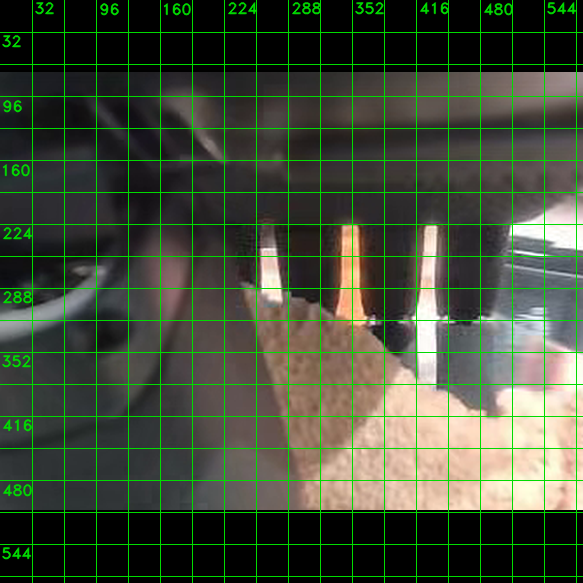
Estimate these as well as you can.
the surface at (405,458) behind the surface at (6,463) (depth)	31 mm
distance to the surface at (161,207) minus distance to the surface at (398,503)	-26 mm
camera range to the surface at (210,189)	66 mm
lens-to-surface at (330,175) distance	63 mm
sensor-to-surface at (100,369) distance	48 mm
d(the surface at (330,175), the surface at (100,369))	33 mm
